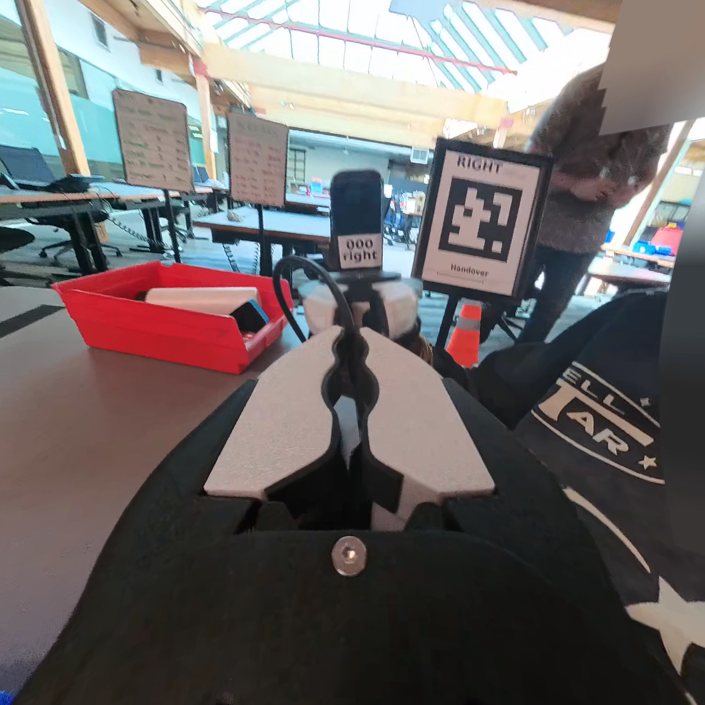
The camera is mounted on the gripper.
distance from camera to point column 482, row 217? 61.8 centimeters
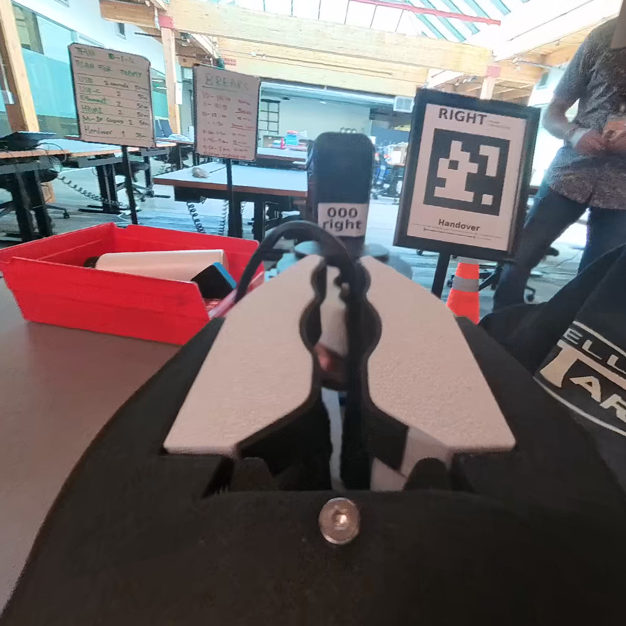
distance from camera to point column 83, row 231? 59.8 centimeters
